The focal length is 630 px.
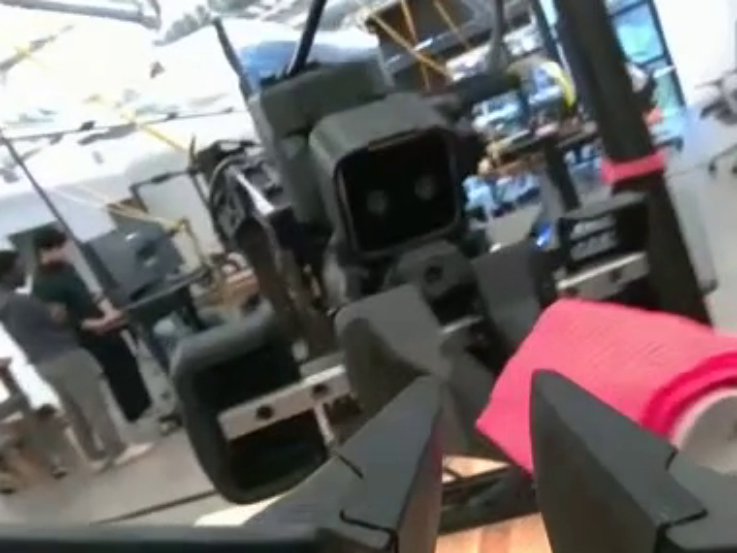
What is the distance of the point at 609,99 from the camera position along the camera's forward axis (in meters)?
0.511

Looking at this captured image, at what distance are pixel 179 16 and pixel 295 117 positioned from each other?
4.699 m

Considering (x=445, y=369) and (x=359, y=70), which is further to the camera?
(x=359, y=70)

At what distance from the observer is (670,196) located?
522mm

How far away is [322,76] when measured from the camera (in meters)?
0.269

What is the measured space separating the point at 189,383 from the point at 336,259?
0.072m

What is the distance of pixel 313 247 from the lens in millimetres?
288

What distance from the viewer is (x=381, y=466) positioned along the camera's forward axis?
0.069m

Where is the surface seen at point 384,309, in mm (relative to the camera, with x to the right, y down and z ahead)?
(6, 11, 207)

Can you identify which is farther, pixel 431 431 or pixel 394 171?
pixel 394 171

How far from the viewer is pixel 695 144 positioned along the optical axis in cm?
449.7

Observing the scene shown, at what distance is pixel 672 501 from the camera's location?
0.195 ft

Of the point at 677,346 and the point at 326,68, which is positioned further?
the point at 326,68

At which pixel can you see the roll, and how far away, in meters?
[662,389], 0.119 meters

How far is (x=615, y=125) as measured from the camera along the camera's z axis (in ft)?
1.692

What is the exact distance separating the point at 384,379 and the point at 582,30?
0.420m

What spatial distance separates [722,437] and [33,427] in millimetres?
4900

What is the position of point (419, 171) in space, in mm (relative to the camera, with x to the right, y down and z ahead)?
(19, -37, 226)
